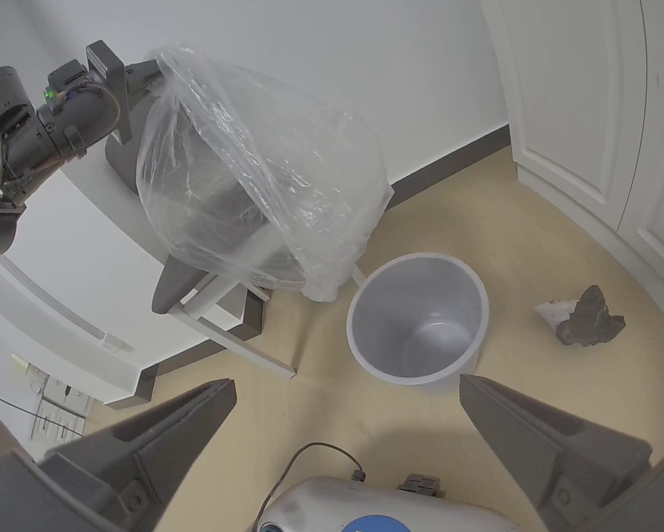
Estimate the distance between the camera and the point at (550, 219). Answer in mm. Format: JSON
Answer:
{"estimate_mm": 531}
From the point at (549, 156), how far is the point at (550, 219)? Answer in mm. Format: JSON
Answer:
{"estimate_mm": 183}
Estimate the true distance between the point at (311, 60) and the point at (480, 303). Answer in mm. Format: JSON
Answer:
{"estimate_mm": 738}
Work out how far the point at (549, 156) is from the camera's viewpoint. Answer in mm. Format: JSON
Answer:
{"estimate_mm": 450}
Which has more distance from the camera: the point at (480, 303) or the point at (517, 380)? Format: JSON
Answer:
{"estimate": "point at (517, 380)"}
